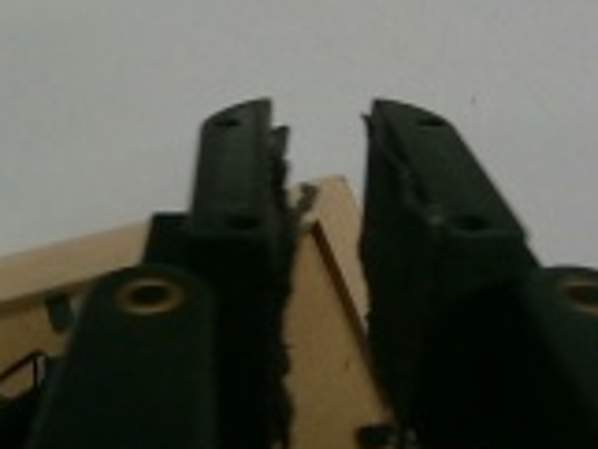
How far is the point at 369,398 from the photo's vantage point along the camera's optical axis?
17.0cm

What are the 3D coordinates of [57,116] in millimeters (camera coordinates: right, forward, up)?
(-62, 202, 28)

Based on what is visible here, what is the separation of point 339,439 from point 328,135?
7.8 cm

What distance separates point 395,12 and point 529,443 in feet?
0.57

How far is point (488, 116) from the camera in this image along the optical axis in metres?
0.22

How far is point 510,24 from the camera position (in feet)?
0.77

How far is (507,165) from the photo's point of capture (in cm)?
21.1

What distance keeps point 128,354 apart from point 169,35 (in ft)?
0.55

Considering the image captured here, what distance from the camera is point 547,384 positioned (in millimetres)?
70

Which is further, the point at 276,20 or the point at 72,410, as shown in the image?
the point at 276,20

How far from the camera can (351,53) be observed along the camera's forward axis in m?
0.22

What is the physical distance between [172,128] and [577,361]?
0.500 ft

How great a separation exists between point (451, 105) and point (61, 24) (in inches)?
4.30

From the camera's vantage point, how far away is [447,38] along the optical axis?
228 mm

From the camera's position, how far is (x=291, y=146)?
0.21 meters

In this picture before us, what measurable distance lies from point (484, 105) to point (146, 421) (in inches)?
6.98

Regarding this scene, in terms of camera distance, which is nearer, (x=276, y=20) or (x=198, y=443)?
(x=198, y=443)

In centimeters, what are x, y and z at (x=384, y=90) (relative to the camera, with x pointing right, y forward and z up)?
(2.3, 21.8, 3.6)

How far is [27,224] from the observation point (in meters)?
0.19

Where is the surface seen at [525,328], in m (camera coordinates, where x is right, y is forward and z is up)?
(0.020, 0.074, -0.009)
